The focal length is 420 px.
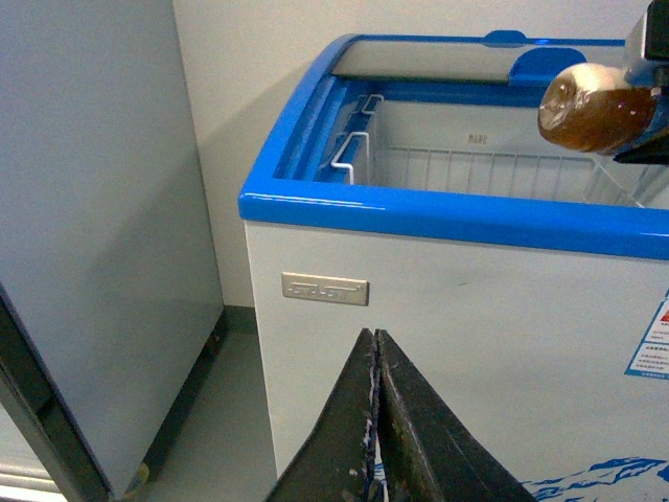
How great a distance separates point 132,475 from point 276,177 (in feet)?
2.46

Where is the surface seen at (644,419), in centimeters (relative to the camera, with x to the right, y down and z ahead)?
(26.4, 13.9, 35.2)

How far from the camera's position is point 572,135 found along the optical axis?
0.854ft

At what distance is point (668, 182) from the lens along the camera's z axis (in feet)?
1.78

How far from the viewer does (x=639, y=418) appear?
13.86 inches

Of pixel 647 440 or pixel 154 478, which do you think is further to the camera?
pixel 154 478

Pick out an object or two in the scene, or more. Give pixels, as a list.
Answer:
- taller plain grey-white cabinet (94, 230)

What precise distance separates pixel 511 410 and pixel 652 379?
111 millimetres

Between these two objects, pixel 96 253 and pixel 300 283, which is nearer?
pixel 300 283

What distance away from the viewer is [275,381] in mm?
415

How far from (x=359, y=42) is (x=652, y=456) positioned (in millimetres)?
621

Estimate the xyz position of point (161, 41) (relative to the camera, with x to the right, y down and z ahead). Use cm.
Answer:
(-31.2, -39.0, 74.8)

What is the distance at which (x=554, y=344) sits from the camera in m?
0.33

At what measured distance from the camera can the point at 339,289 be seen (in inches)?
13.27

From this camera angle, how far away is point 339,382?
0.08m

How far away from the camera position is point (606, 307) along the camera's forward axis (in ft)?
0.99

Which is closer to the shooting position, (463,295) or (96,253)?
(463,295)

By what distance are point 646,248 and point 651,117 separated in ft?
0.27
